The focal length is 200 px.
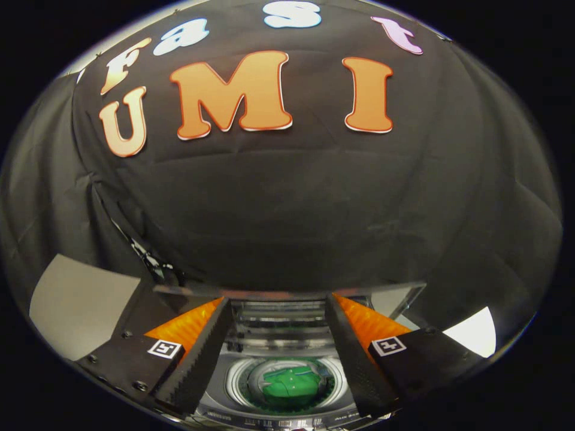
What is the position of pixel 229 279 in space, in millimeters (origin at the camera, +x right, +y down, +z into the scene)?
(-329, 420, 1031)

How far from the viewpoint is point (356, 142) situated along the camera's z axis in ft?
1.818

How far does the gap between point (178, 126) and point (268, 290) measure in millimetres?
1022

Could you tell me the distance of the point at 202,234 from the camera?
0.824 metres

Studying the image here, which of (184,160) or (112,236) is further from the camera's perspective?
(112,236)

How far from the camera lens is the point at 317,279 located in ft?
3.103

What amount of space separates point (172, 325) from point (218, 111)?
0.634 meters

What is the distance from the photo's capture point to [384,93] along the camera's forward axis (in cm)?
44.4

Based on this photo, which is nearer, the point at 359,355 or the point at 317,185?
the point at 359,355

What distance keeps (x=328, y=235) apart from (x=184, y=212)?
61.5cm

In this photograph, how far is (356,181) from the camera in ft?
2.072

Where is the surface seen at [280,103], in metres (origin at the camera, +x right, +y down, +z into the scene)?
(-0.018, -0.382, 0.494)

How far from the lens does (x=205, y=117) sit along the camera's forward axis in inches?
20.25

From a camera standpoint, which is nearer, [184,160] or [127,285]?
[127,285]

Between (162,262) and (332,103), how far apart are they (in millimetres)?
1346

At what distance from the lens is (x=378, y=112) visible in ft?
1.598

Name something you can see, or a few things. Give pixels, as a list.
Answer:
- small top-loading washing machine [226,401]
- grey panel [76,306]
- green garment [290,383]

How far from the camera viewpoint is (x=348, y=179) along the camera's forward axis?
2.062 feet
